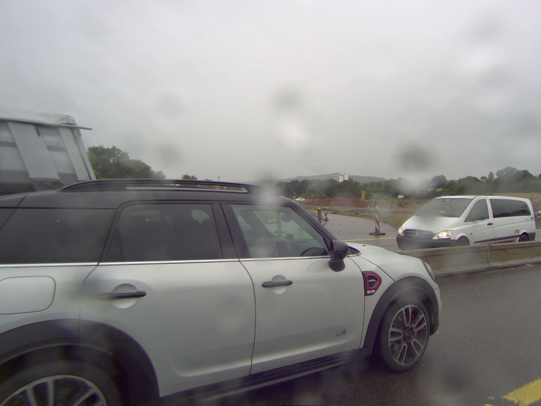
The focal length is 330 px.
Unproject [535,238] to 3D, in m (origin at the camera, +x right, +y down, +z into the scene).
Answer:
(7.34, 0.94, 8.79)

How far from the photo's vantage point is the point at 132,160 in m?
7.91

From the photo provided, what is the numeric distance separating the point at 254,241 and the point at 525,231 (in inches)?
467

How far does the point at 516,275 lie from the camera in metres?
7.91

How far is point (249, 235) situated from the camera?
253cm

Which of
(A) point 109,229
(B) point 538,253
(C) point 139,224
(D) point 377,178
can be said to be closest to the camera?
(A) point 109,229

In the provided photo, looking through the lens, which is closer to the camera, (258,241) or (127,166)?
(258,241)

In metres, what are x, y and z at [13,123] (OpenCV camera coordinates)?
(-5.15, -1.54, 7.02)

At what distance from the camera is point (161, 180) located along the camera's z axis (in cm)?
230

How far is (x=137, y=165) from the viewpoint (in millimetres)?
8113

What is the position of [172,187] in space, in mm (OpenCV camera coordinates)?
(-677, -104, 2350)

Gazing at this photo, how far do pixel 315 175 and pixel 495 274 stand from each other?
28077 mm

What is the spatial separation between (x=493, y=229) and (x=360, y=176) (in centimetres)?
842

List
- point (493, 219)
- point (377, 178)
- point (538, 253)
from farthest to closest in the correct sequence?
point (377, 178), point (493, 219), point (538, 253)

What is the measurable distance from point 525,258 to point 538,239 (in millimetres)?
1104

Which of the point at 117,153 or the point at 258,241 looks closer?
the point at 258,241

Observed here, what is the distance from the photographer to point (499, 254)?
26.7 feet

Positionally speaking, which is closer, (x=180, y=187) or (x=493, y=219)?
(x=180, y=187)

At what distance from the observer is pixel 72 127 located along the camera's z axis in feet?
24.5

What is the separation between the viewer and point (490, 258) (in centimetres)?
785

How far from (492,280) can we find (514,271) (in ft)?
2.61

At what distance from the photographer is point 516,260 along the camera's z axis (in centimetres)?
811

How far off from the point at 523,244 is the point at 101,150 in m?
10.9
